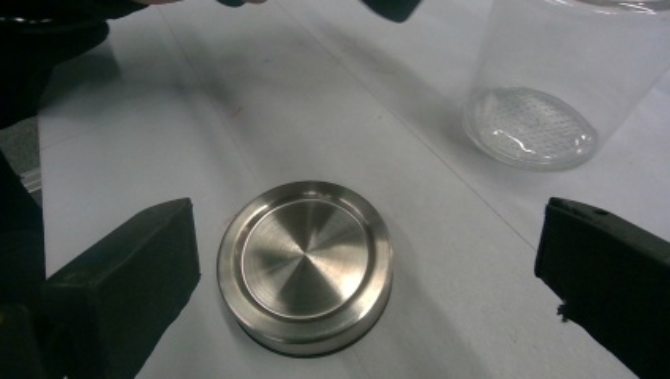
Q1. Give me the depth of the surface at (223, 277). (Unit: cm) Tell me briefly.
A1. Roughly 13.7 cm from the viewpoint.

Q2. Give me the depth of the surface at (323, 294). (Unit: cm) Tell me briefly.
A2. Roughly 13.0 cm from the viewpoint.

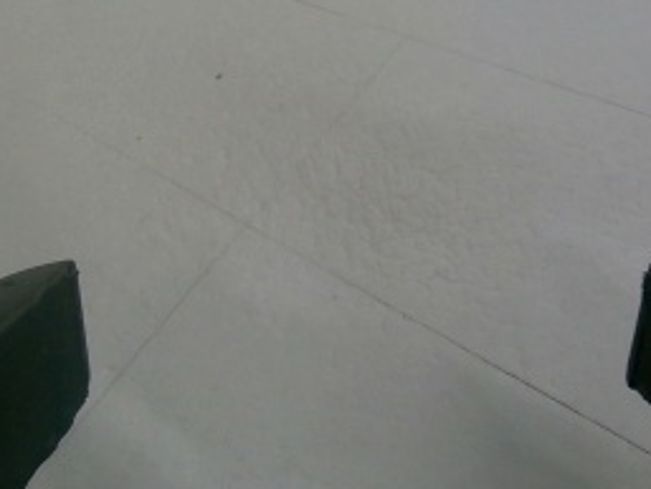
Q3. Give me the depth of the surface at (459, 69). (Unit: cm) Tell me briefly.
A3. Roughly 18.9 cm from the viewpoint.

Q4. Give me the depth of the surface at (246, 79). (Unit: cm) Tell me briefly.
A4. Roughly 19.9 cm from the viewpoint.

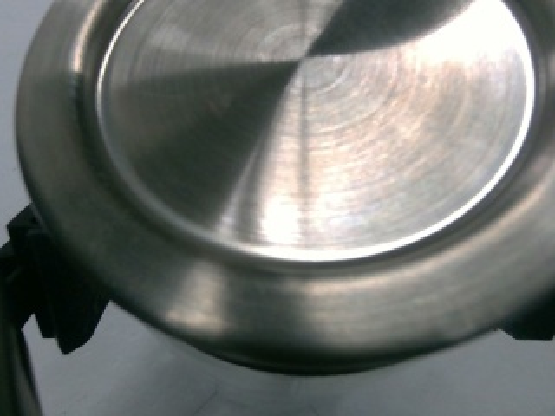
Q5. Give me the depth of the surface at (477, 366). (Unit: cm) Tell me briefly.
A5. Roughly 15.0 cm from the viewpoint.

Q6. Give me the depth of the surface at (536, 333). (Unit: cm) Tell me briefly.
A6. Roughly 8.3 cm from the viewpoint.

